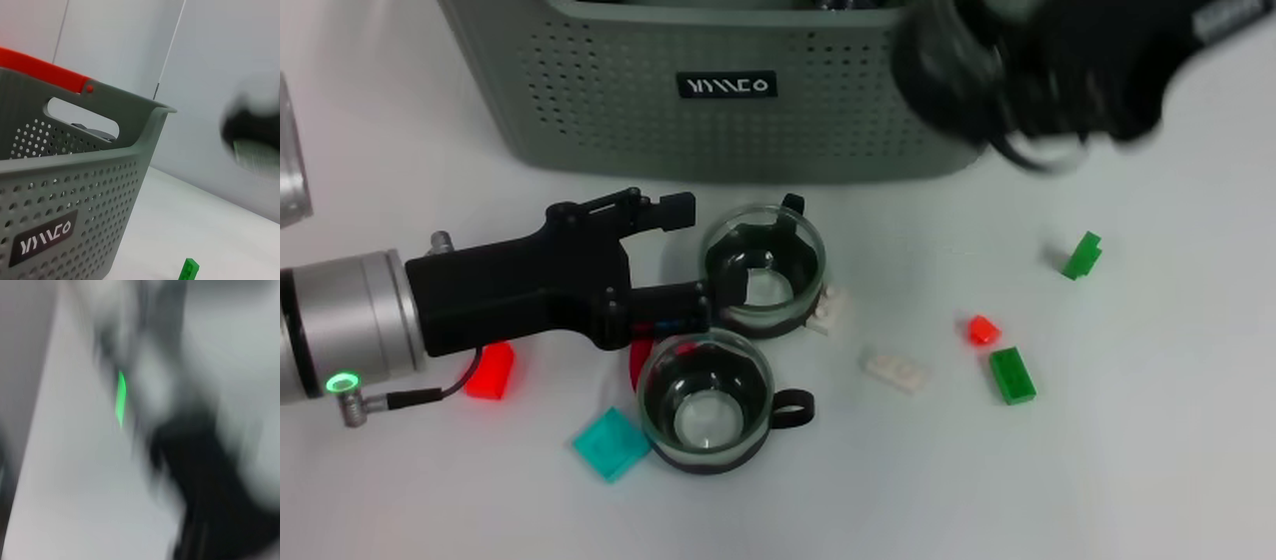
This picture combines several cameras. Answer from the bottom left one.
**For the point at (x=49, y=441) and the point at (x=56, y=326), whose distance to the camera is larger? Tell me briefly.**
The point at (x=56, y=326) is the farther one.

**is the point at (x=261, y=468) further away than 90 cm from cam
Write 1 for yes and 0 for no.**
0

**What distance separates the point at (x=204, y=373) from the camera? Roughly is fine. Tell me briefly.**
Approximately 59 cm.

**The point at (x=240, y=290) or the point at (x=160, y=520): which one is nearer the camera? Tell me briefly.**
That's the point at (x=160, y=520).

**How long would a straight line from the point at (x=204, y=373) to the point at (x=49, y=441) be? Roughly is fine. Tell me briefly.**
I'd say 16 cm.

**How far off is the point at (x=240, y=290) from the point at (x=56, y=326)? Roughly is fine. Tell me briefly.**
About 20 cm apart.

